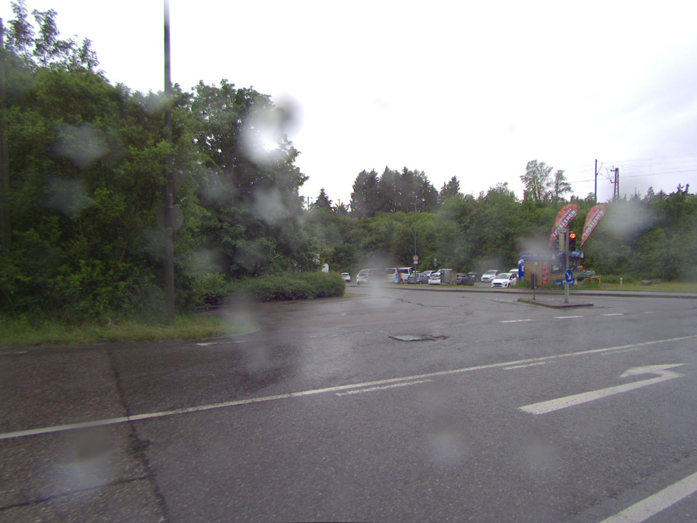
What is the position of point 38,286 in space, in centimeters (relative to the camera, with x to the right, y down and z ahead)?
(-639, 51, 856)

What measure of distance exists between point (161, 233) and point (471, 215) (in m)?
57.9

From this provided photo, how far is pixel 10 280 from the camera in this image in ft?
28.1

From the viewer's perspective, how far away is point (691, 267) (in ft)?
156

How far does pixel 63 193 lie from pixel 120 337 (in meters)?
3.21

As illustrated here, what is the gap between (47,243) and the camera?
8.54m

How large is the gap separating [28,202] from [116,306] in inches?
101

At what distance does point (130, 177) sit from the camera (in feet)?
26.7

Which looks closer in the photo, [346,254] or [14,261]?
[14,261]

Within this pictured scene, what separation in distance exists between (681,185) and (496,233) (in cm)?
2064

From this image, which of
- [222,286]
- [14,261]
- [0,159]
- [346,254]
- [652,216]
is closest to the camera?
[14,261]

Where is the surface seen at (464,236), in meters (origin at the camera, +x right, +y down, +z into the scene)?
(16.79, -3.52, 63.25)

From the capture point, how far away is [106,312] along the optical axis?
28.0ft

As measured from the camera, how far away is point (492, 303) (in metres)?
17.9

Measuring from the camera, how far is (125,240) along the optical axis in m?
9.08

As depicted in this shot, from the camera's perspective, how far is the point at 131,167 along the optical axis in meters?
8.01

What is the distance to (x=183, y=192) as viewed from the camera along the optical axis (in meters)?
10.8

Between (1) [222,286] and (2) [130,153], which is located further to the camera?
(1) [222,286]

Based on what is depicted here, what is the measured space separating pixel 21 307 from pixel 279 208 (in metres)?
17.7

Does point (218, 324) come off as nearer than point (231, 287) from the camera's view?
Yes

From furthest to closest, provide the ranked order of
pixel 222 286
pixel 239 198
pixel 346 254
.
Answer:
pixel 346 254
pixel 239 198
pixel 222 286

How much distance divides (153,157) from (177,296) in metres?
3.16

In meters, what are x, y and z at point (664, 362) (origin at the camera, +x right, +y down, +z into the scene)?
(5.10, 1.57, 7.18)
